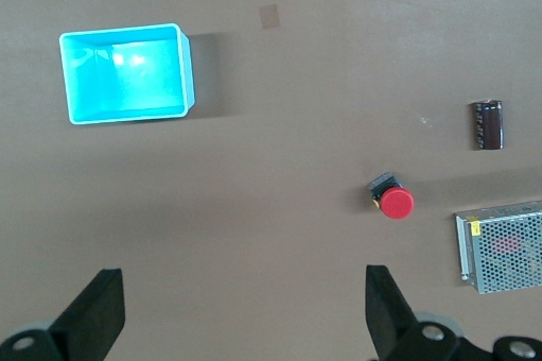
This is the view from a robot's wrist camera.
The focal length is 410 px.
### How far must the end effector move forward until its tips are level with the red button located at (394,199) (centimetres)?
About 30.6 cm.

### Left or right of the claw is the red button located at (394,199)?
Right.

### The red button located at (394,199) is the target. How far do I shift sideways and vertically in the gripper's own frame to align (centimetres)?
15.0 cm right, 5.4 cm down.

